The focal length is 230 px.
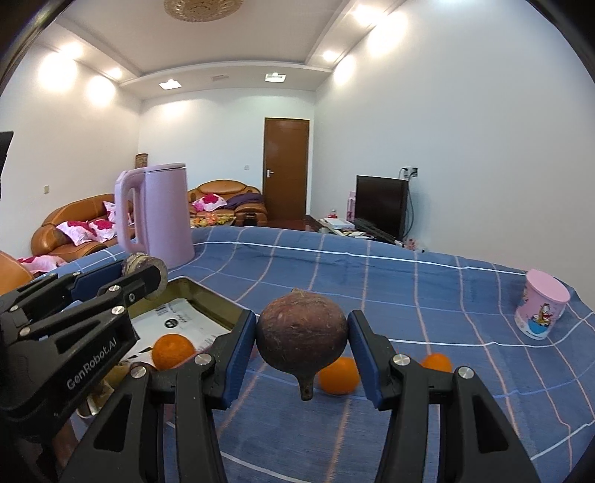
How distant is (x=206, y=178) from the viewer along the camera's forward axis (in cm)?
386.0

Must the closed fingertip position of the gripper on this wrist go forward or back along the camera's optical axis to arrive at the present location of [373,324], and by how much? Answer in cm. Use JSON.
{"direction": "forward", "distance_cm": 15.0}

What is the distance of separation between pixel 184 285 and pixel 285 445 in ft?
0.80

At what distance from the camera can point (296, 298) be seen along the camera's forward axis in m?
0.11

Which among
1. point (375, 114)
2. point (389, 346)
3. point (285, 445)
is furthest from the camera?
point (375, 114)

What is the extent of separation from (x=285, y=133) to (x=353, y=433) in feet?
14.93

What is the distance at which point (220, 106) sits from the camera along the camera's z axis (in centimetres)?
349.0

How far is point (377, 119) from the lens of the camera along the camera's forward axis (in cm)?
185.5

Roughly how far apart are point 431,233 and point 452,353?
1.38 m

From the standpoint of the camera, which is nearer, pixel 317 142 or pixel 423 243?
pixel 423 243

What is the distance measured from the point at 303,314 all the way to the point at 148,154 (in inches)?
192.46

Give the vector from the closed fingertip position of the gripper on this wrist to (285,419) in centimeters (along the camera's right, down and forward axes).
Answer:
(-1.3, 9.7, 2.2)

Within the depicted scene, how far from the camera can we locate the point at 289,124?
12.756 feet

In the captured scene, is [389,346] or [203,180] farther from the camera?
[203,180]

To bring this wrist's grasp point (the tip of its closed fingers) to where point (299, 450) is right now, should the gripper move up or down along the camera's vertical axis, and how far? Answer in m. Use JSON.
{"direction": "down", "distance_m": 0.108}

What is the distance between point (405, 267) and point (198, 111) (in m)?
4.65

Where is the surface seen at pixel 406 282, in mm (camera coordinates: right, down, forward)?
(180, 46, 354)

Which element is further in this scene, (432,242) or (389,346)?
(432,242)

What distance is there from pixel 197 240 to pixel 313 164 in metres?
4.03

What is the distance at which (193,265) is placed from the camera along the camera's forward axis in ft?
1.43

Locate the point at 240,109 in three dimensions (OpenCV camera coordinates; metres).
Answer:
(-1.128, -2.793, 3.593)

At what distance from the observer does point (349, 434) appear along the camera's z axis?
13.7cm

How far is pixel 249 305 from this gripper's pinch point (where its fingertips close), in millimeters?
205

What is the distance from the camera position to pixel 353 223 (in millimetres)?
2204

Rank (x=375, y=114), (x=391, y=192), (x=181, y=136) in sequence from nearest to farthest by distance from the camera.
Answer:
1. (x=391, y=192)
2. (x=375, y=114)
3. (x=181, y=136)

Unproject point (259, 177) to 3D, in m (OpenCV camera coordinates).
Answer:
(-0.775, -1.486, 4.092)

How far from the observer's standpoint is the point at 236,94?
11.384 ft
